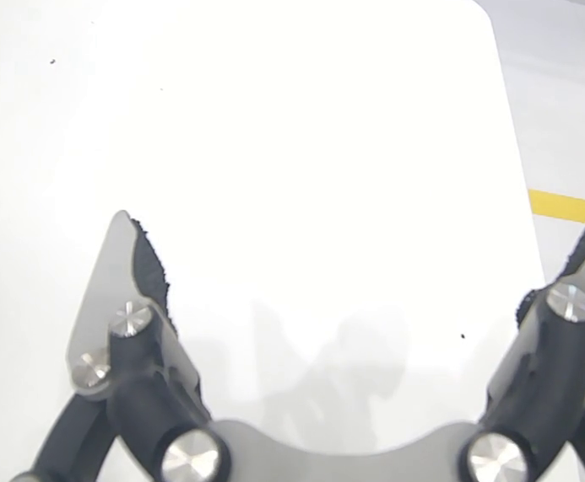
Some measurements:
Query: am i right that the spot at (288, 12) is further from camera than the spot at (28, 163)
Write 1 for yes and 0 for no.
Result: 1
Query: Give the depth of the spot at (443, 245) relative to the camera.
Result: ~24.4cm
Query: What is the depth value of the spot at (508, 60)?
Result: ~143.6cm
